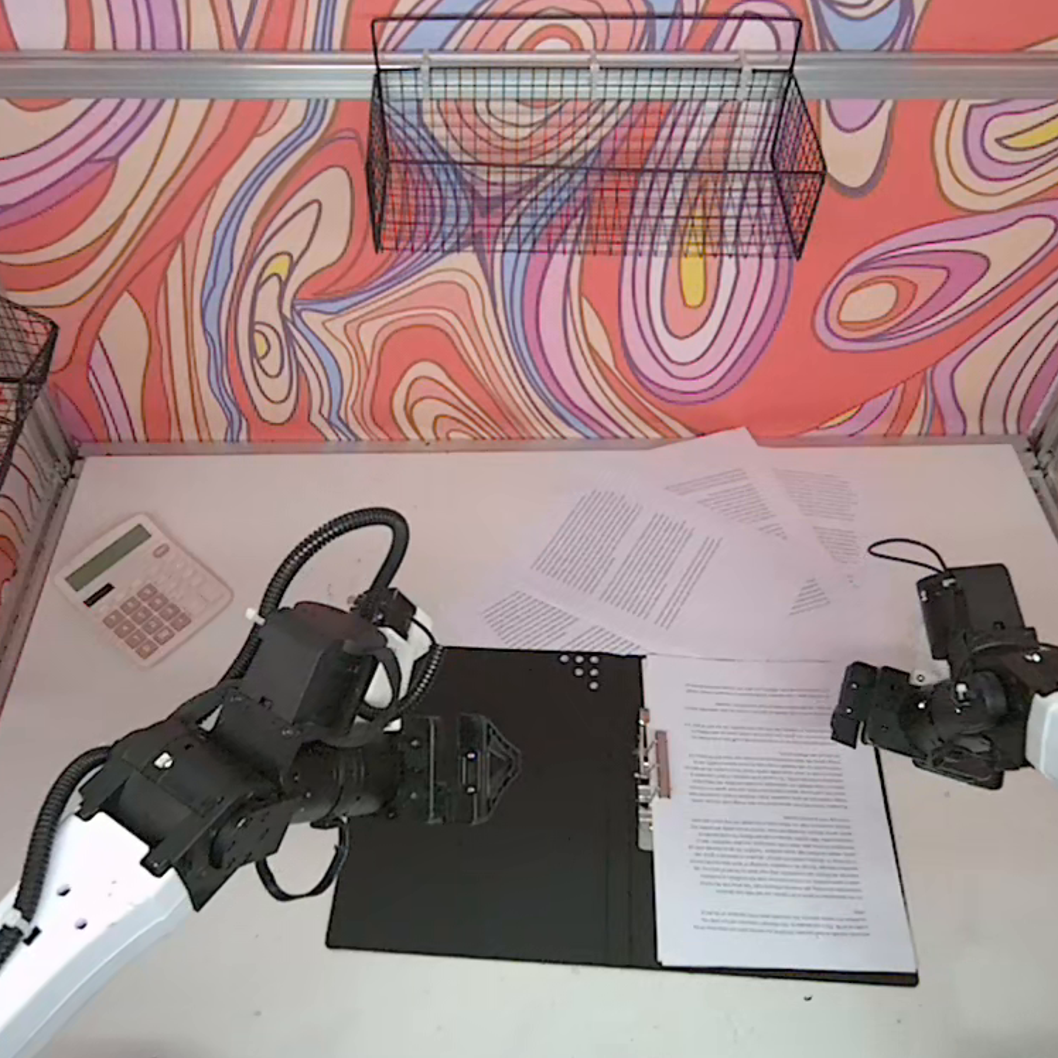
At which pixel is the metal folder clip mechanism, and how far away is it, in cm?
(652, 743), 97.3 cm
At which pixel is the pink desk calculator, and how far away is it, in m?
(137, 580), 1.071 m
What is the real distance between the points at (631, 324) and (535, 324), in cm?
10.8
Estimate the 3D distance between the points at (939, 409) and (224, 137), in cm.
87.1
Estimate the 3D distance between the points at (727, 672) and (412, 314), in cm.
51.2
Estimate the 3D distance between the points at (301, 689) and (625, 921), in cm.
45.9
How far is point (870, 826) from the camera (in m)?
0.932
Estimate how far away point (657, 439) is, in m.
1.278
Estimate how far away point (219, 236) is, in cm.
106.5
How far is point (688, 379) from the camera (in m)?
1.223
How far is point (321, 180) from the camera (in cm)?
101.6
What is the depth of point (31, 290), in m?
1.101
